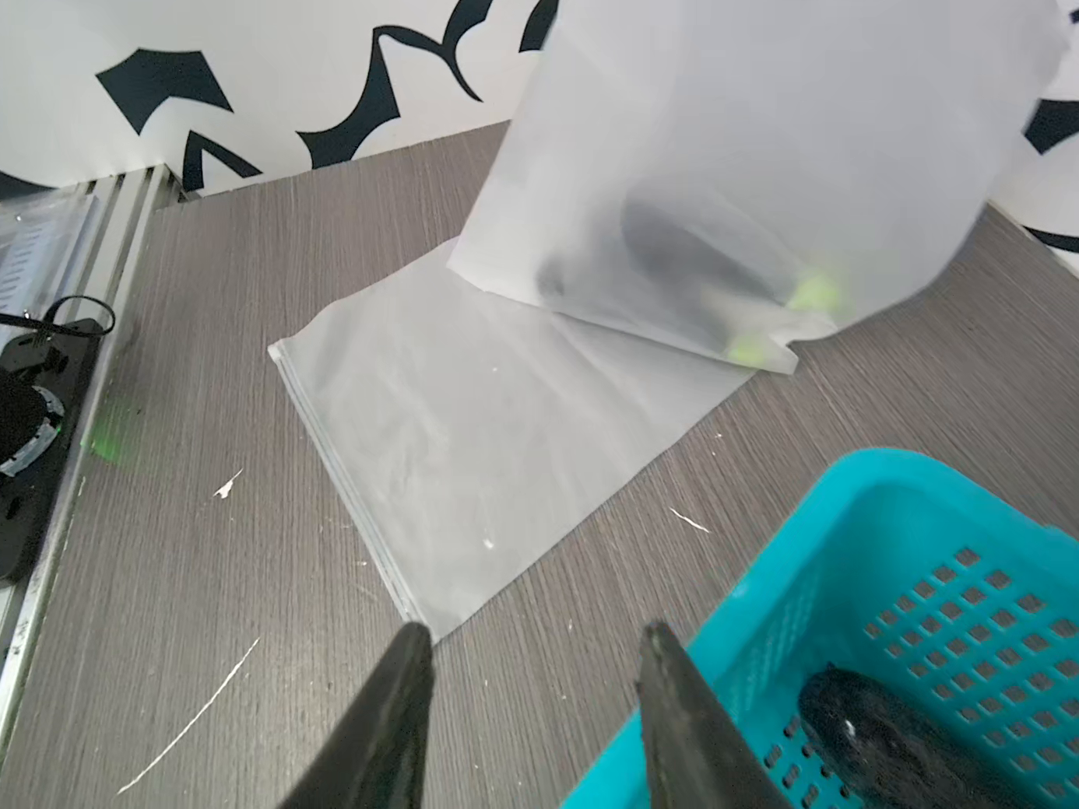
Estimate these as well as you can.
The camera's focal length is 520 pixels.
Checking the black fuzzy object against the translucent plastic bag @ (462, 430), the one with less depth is the black fuzzy object.
